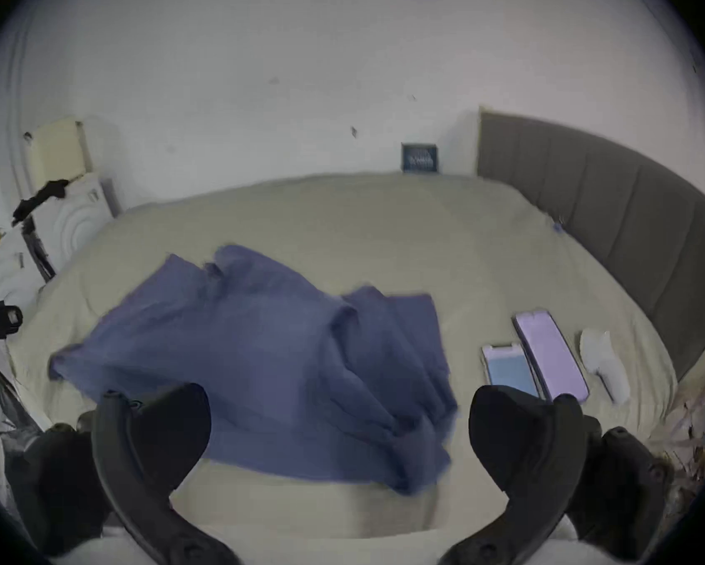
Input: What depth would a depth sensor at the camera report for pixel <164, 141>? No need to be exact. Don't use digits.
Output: eighty-four centimetres
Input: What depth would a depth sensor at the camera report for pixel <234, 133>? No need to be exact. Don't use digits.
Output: eighty-eight centimetres
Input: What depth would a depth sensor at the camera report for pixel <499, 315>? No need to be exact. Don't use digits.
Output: thirty-three centimetres
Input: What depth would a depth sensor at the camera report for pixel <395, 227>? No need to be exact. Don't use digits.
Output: fifty-three centimetres
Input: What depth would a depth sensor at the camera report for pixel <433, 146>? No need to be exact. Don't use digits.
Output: ninety-seven centimetres
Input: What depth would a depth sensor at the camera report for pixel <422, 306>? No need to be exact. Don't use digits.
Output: thirty-four centimetres
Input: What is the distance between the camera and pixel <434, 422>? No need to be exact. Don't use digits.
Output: twenty-two centimetres
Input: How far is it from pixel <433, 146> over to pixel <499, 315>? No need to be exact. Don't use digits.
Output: ninety-six centimetres
